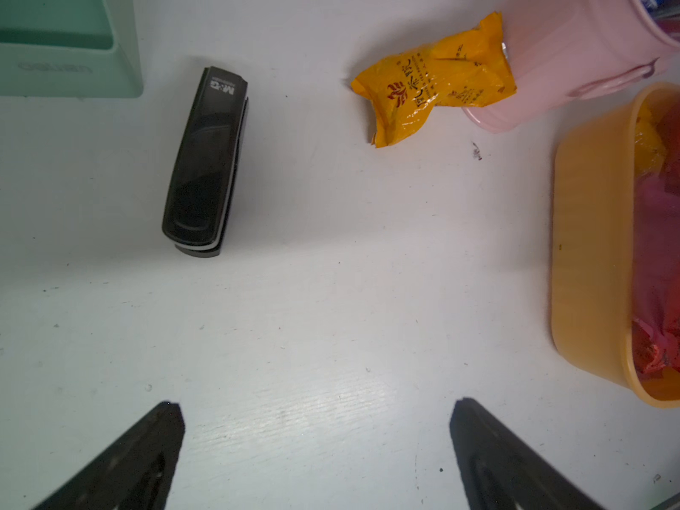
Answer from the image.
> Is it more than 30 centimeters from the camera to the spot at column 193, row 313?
nope
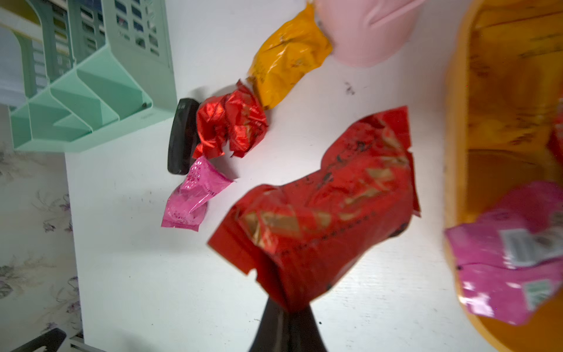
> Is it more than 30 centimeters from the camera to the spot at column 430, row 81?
nope
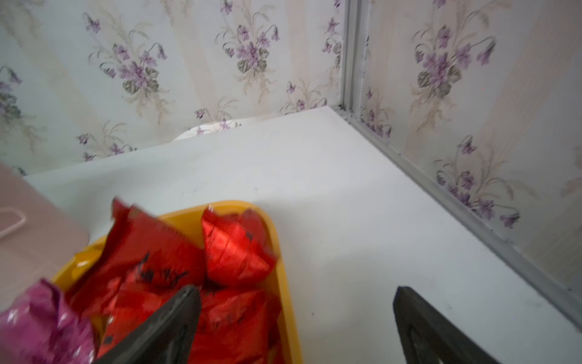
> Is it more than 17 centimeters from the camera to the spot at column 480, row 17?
yep
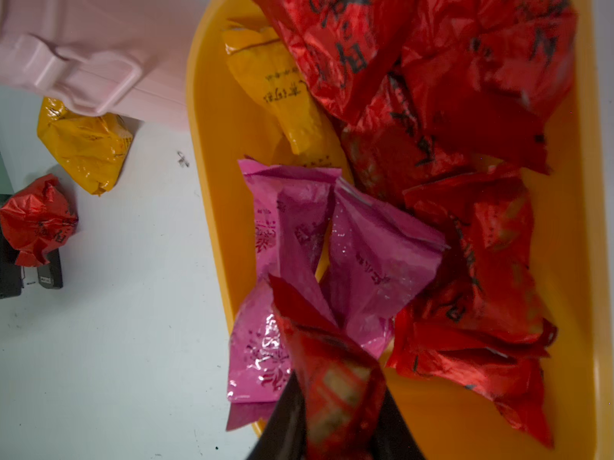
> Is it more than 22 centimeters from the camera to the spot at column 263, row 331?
nope
